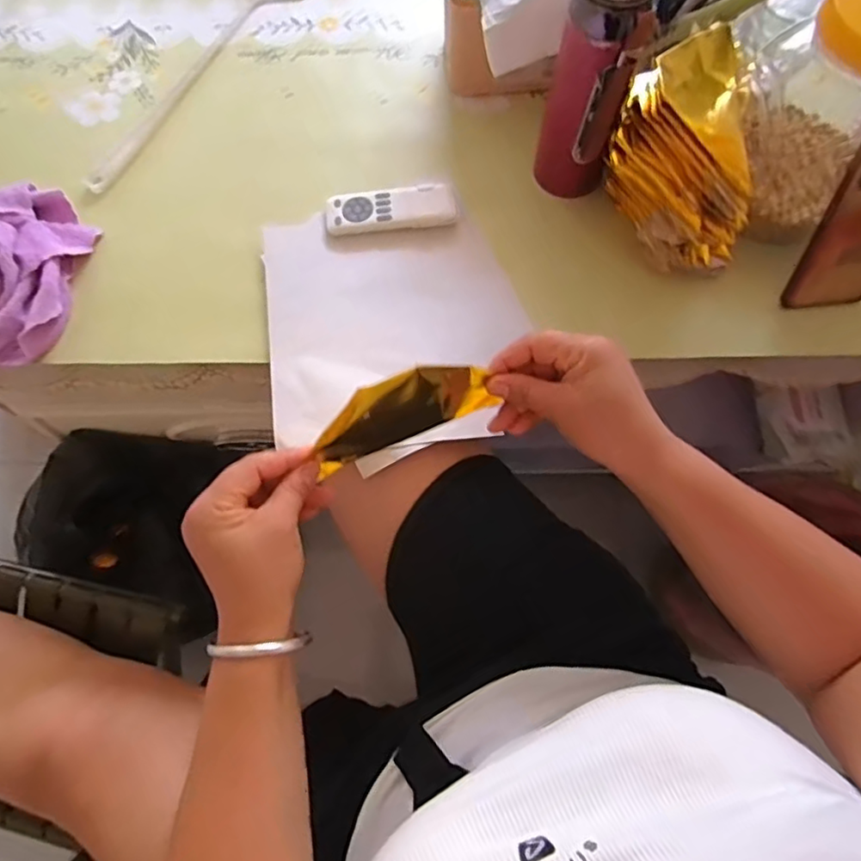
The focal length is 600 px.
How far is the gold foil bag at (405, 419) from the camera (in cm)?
41.7
